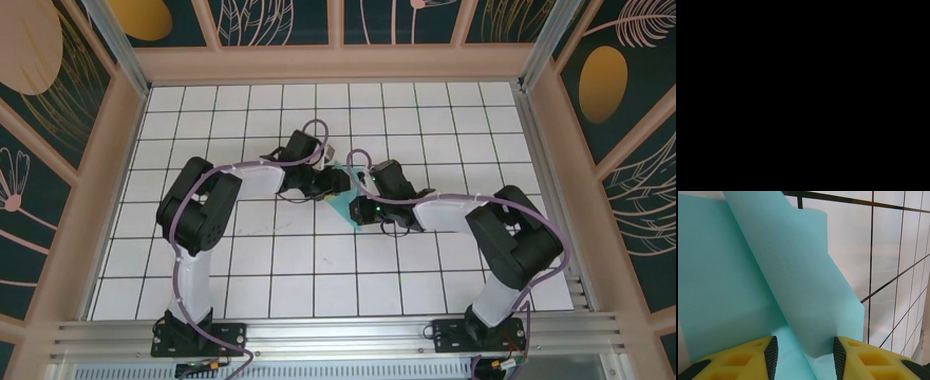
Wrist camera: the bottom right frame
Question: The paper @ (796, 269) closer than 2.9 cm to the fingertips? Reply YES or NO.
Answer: NO

